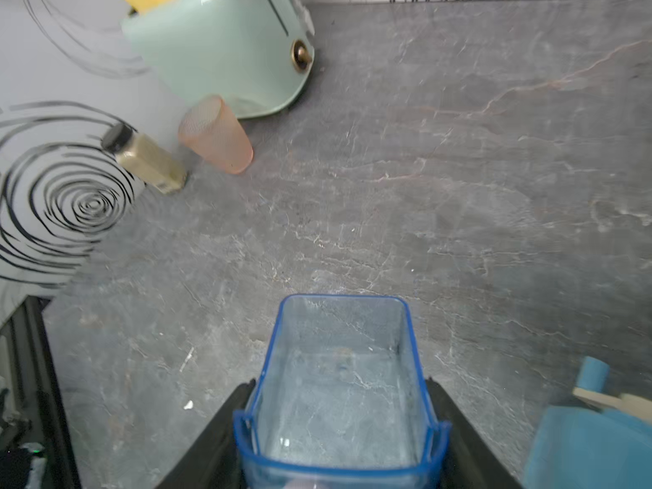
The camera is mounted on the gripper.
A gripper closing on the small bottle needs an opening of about 5.3cm.
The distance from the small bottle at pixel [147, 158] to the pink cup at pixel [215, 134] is 13.2cm.
